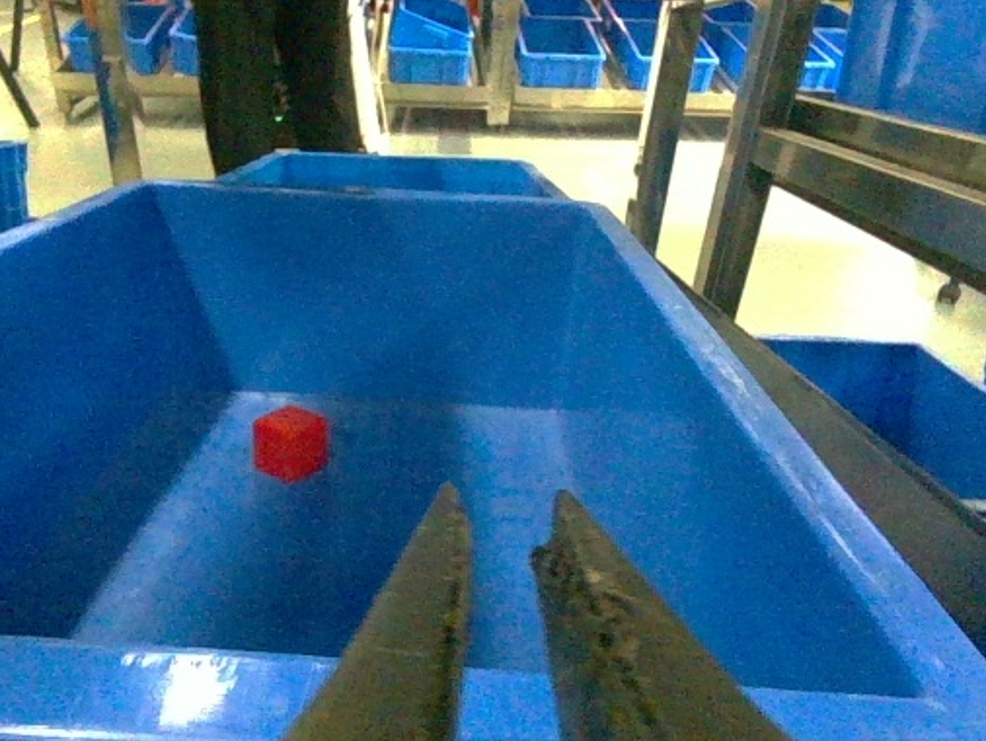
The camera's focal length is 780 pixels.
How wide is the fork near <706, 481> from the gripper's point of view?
I don't see a fork.
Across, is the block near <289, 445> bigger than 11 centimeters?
nope
